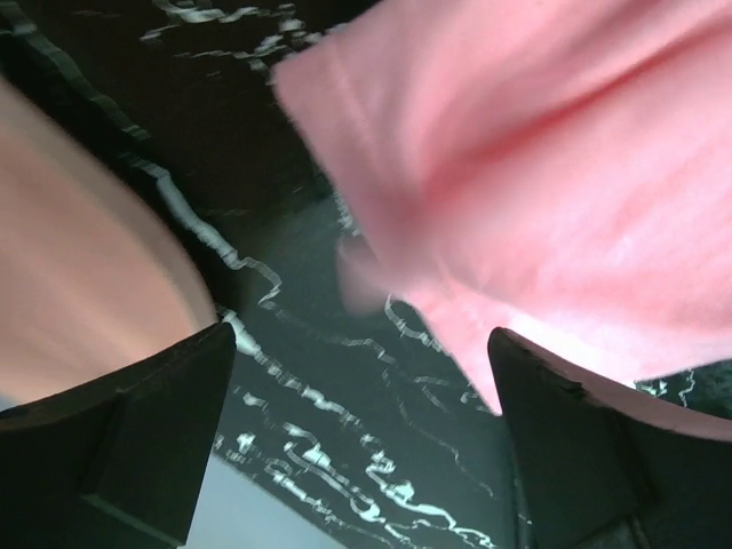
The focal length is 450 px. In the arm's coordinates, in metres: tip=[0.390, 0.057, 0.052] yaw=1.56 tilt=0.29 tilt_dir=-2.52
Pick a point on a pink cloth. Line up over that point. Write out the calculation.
Pink cloth: pixel (527, 153)
Going straight down, the gripper lands at: (380, 268)
Gap right in the picture ≈ 0.047 m
Gap up in the picture ≈ 0.053 m
Picture right, in the arm's axes = (cos(yaw), sin(yaw)) = (cos(1.56), sin(1.56)) = (0.011, 1.000)
Picture up, in the arm's axes = (-sin(yaw), cos(yaw)) = (-1.000, 0.011)
Move = gap right × picture right + gap up × picture up = 0.047 × (0.011, 1.000) + 0.053 × (-1.000, 0.011) = (-0.052, 0.048) m
New position = tip + move = (0.390, 0.057) + (-0.052, 0.048) = (0.338, 0.105) m
Distance to move = √((-0.052)² + 0.048²) = 0.071 m
Already lined up (within 0.02 m)? 0.071 ≥ 0.02, so no
